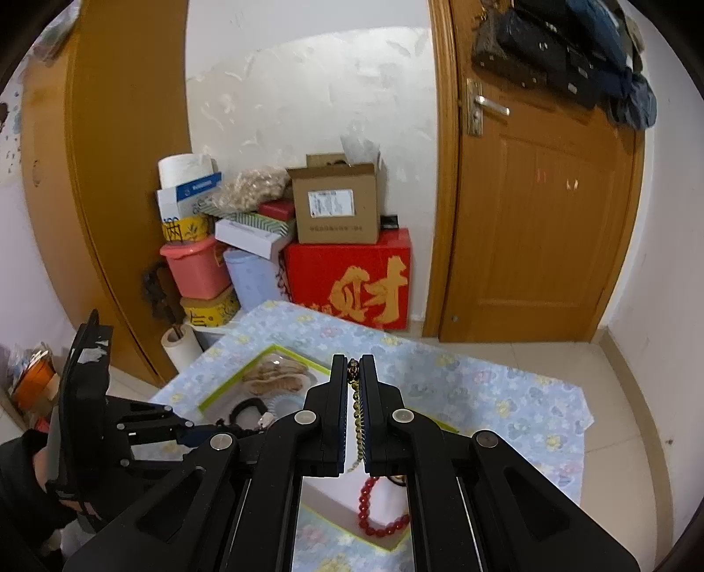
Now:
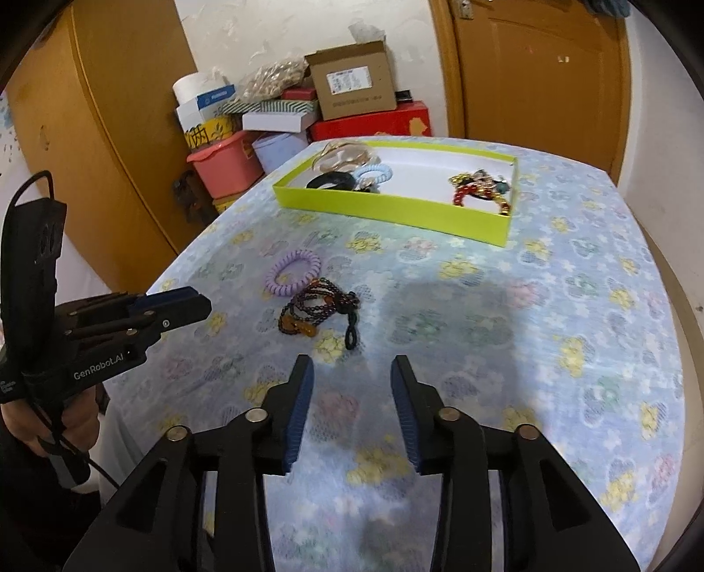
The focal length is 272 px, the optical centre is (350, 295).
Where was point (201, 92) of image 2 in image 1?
[182, 181]
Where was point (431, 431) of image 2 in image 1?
on the gripper
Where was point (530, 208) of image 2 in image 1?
hidden
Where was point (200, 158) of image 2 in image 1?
[172, 256]
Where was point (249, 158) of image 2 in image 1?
[220, 265]
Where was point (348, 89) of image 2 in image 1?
[328, 213]
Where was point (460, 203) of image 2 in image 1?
[367, 495]
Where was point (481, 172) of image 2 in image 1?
hidden
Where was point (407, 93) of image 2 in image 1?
[394, 218]
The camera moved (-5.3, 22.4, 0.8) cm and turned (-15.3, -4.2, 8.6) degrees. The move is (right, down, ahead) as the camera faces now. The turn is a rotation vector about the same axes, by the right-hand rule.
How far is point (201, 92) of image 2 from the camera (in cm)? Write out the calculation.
In image 1: (182, 181)
Lens distortion: too large to triangulate
Estimated depth ~ 64.1 cm
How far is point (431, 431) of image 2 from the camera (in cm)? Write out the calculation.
In image 1: it moves with the camera, so can't triangulate
Estimated depth ~ 7.2 cm
